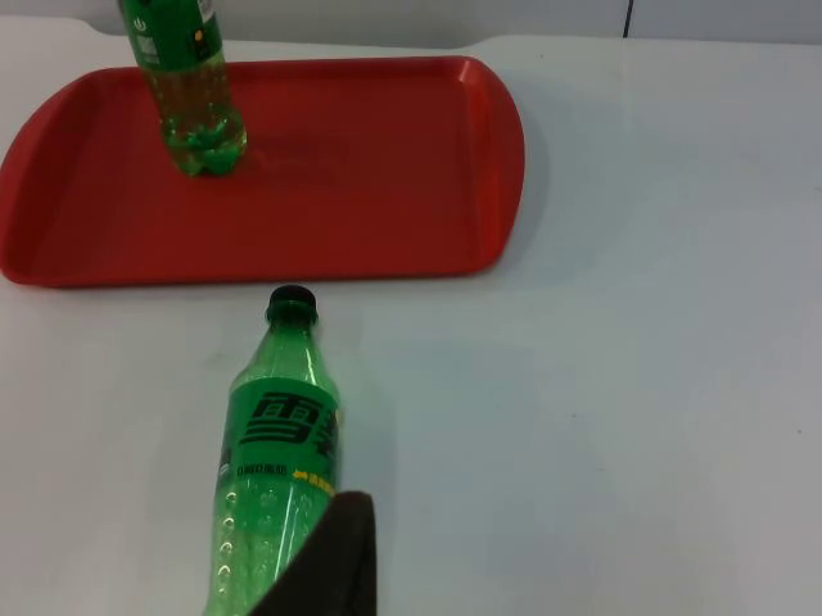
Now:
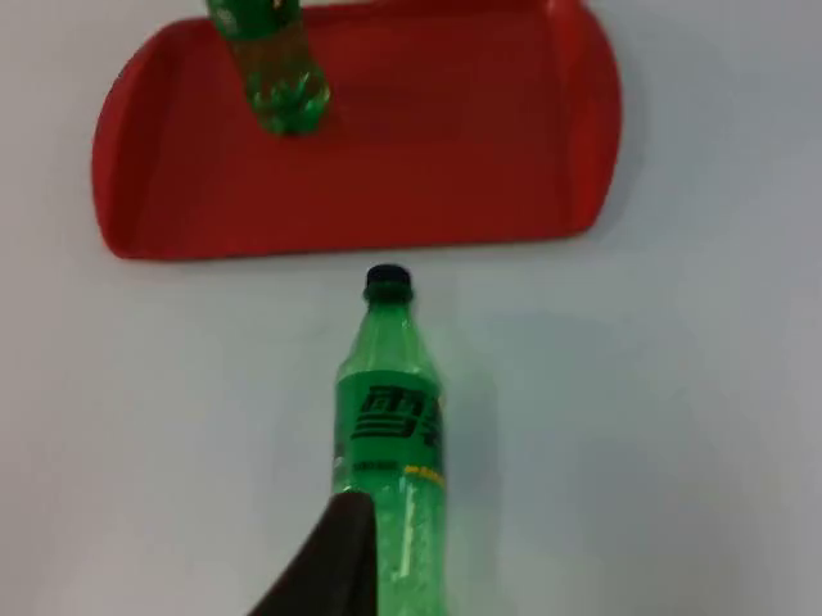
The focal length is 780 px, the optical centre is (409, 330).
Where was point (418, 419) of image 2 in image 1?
[312, 426]
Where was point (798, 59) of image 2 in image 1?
[686, 131]
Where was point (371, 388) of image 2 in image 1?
[266, 394]
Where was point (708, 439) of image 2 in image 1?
[603, 460]
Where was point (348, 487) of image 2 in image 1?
[232, 492]
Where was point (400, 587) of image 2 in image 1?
hidden
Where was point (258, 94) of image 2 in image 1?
[174, 131]
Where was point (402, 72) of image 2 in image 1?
[320, 126]
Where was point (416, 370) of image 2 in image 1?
[315, 382]
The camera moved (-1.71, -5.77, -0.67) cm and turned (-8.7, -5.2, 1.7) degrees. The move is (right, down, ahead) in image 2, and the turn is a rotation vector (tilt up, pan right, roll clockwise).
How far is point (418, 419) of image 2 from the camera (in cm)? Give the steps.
Same point in image 1: (312, 426)
Lens distortion: small
Without the rotation = (312, 426) rotated by (8.7, 5.2, -1.7) degrees = (385, 309)
Shift in y = 309 - 419 = -110 px
Pixels from centre = 309 - 330 = -21 px
Depth = (focal length * move down - pixels from centre * move ahead) / shift = (780 * (-5.77) - (-21) * (-0.67)) / (-110) = (-4500.6 - 14.07) / (-110) = -4514.67 / (-110) = 41.0 cm
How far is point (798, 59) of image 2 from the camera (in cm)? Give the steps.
Same point in image 1: (686, 131)
Lens distortion: small
Without the rotation = (686, 131) rotated by (8.7, 5.2, -1.7) degrees = (778, -22)
Shift in y = -22 - 59 = -81 px
Pixels from centre = -22 - 330 = -352 px
Depth = (focal length * move down - pixels from centre * move ahead) / shift = (780 * (-5.77) - (-352) * (-0.67)) / (-81) = (-4500.6 - 235.84) / (-81) = -4736.44 / (-81) = 58.5 cm
